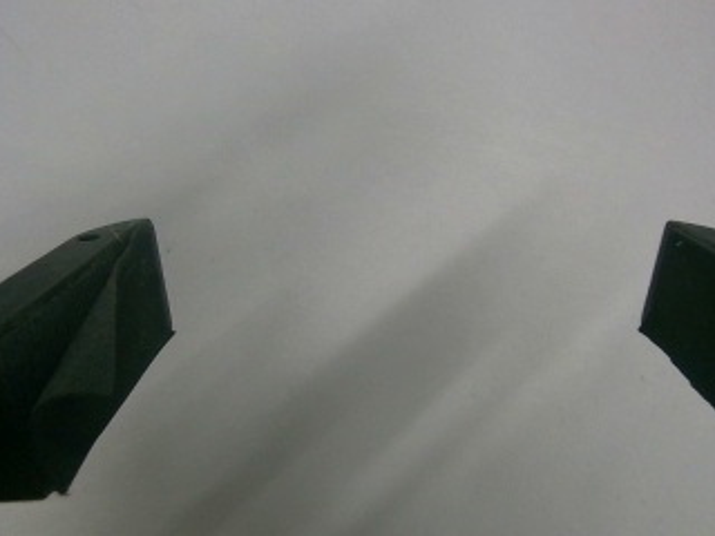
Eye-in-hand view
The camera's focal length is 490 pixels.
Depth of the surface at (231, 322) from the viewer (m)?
0.128 meters.
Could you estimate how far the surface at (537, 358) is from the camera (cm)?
13.6 centimeters.
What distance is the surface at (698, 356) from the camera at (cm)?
7.7 centimeters.
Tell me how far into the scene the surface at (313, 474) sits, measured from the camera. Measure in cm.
12.3 centimeters.
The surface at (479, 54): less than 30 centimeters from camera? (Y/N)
Y.
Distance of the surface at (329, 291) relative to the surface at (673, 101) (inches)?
5.3 inches.
